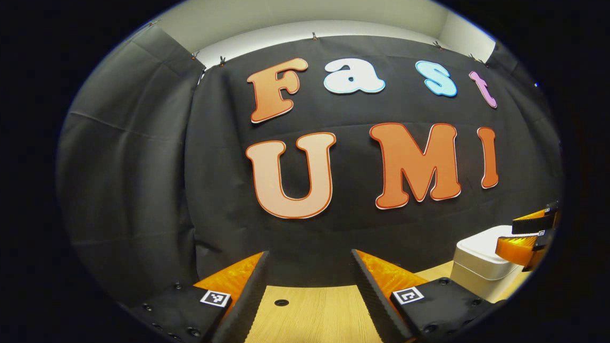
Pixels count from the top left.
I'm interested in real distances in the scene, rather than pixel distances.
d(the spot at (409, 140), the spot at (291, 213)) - 48.9 cm
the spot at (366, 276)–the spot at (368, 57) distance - 85.0 cm
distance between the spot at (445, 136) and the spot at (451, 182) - 19.2 cm
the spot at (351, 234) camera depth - 50.6 cm
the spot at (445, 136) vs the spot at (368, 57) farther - the spot at (368, 57)
